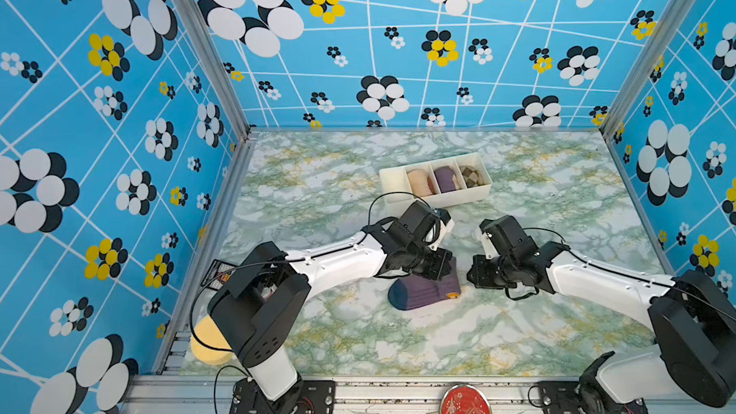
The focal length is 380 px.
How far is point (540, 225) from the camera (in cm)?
100.4
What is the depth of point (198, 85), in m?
1.02
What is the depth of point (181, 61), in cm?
94.2
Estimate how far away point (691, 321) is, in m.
0.44
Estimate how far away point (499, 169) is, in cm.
112.4
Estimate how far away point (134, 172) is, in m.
0.78
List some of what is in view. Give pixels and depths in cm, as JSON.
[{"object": "brown patterned rolled sock", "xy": [470, 174], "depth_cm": 104.8}, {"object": "purple rolled sock", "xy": [444, 175], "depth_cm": 105.0}]
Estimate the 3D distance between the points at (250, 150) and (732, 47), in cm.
125.2
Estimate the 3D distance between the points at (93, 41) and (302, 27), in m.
0.45
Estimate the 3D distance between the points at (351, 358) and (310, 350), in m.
0.09
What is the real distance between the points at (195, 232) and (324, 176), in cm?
37.4
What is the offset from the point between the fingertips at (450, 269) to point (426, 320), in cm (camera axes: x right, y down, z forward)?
-5.3, 11.1, -0.4
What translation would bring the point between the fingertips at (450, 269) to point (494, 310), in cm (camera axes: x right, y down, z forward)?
10.1, 9.6, 1.0
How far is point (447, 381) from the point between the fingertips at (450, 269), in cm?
22.5
